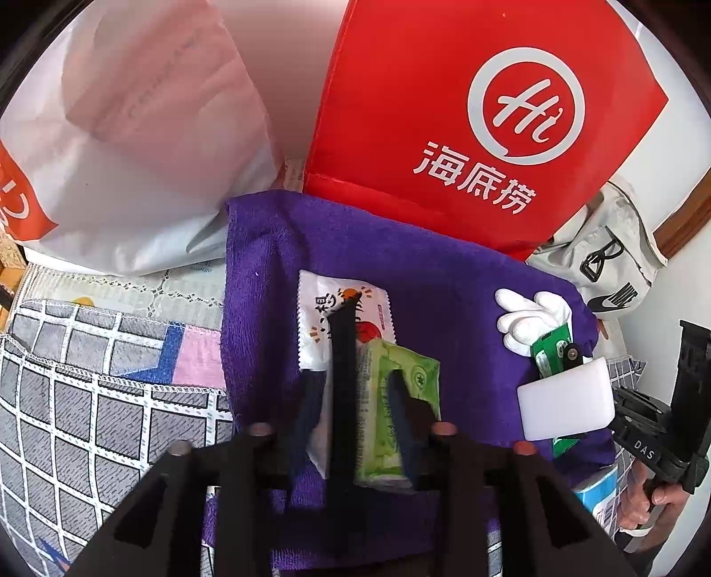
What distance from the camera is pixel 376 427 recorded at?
0.11 meters

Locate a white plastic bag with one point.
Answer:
[133, 147]

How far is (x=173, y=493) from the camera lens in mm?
46

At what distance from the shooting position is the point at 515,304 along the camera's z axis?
0.718ft

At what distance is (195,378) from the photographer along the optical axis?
13.6 cm

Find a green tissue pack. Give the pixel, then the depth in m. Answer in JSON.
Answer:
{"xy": [382, 421], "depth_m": 0.116}

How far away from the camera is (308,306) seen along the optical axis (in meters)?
0.17

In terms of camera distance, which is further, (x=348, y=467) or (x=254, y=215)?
(x=254, y=215)

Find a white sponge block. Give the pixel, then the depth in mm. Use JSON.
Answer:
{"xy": [565, 404], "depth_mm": 146}

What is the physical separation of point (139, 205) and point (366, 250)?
0.14 m

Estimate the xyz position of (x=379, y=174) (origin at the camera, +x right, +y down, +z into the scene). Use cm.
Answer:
(1.8, -8.7, 16.2)

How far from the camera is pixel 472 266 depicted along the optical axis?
21.0cm

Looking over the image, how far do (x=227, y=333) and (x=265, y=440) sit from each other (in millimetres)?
65

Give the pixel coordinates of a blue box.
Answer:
[600, 493]

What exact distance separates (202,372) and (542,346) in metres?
0.27

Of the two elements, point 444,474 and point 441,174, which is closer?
point 444,474

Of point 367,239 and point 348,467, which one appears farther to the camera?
point 367,239

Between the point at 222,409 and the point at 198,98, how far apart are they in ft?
0.52

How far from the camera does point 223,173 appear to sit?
0.12m

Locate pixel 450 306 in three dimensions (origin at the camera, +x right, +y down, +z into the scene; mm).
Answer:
(79, -2, 206)

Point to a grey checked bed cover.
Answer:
(89, 400)

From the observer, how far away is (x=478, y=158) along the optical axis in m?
0.14

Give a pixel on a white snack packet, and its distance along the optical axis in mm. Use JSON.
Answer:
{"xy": [320, 311], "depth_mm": 168}
